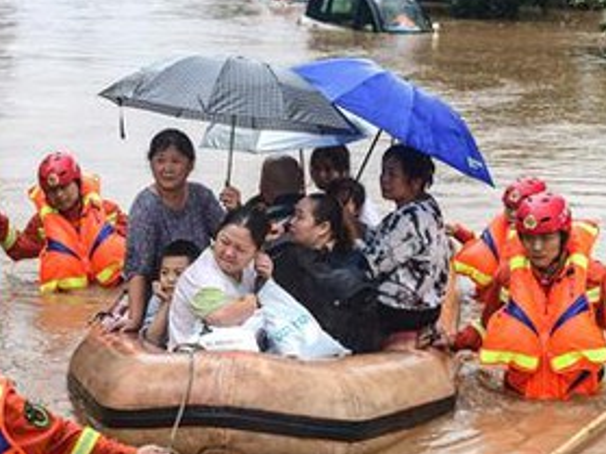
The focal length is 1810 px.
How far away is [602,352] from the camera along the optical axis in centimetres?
935

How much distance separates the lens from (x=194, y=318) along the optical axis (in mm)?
8555

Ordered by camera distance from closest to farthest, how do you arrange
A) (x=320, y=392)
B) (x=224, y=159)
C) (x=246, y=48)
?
(x=320, y=392) → (x=224, y=159) → (x=246, y=48)

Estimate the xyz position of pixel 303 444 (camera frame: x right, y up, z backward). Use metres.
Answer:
(0.00, -0.97, -8.06)

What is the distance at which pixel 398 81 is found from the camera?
32.4ft

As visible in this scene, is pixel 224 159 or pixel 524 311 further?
pixel 224 159

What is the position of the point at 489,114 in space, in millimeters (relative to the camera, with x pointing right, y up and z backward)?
(2238, 1354, -21850)

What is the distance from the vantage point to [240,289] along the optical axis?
8.56 meters

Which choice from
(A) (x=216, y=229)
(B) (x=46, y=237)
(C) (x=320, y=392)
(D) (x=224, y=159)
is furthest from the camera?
(D) (x=224, y=159)

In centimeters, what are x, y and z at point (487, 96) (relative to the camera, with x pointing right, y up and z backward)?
(239, 169, -2362)

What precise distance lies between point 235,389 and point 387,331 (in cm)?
140

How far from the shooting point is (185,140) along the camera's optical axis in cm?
963

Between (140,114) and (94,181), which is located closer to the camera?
(94,181)

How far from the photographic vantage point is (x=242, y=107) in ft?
30.9

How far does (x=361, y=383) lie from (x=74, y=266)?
379cm

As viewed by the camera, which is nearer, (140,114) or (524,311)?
(524,311)

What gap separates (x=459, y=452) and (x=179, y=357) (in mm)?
1492

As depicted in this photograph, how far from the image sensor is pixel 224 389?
26.0ft

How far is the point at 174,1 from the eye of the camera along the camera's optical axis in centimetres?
3816

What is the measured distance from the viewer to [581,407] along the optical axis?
9430 millimetres

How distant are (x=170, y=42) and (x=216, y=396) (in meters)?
21.7

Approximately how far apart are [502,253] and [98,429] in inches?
114

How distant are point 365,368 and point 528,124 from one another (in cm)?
1280
